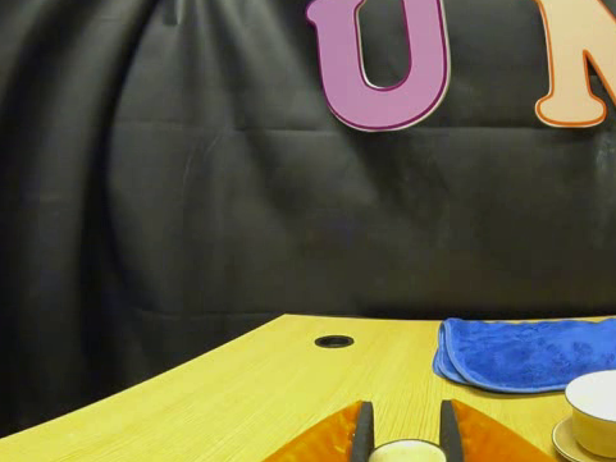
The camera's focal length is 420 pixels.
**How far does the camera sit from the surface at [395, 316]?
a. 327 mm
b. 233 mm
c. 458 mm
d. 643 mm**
d. 643 mm

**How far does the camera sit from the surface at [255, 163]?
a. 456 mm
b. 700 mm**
b. 700 mm

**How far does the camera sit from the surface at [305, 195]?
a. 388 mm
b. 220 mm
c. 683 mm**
c. 683 mm

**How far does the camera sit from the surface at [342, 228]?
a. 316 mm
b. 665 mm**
b. 665 mm

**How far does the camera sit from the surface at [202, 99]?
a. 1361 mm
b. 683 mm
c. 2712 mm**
b. 683 mm

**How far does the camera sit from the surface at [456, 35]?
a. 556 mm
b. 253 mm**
a. 556 mm

